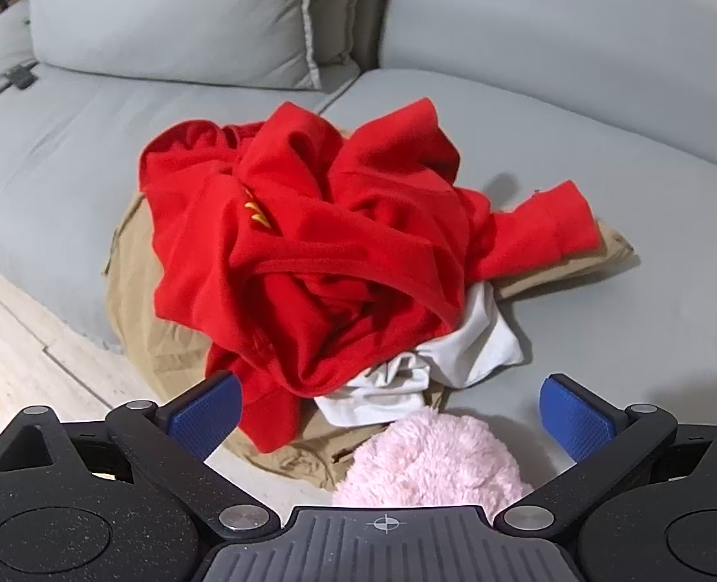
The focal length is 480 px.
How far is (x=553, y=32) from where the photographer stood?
23.18 inches

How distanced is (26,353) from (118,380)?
0.334 metres

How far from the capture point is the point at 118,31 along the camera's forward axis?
67.7 cm

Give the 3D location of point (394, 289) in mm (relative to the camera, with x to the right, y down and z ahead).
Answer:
(25, -1, 338)

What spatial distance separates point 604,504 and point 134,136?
0.762m

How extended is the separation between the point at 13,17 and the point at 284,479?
132.2cm

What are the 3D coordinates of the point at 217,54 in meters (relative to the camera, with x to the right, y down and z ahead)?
(-0.218, -0.354, 0.638)

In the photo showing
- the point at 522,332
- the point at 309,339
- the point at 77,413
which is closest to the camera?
the point at 309,339

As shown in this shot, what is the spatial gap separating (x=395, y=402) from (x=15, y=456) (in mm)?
275

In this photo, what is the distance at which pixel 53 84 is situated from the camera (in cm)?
81.5

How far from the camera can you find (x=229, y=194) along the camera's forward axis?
0.315 meters

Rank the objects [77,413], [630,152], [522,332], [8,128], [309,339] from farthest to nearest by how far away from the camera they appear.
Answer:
[77,413] → [8,128] → [630,152] → [522,332] → [309,339]

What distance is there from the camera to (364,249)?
1.013 feet

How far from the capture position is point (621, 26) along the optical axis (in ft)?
1.751

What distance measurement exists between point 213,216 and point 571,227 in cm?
27.9

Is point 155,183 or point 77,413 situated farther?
point 77,413

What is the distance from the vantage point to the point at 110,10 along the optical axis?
657mm

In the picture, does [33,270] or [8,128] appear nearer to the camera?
[33,270]

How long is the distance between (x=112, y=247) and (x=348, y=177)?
1.072 ft

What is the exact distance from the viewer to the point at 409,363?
338 mm

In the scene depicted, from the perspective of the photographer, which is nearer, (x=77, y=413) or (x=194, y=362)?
(x=194, y=362)

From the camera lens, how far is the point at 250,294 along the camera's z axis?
12.19 inches

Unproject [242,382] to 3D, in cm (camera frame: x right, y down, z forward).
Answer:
(-8.3, 6.6, 33.1)
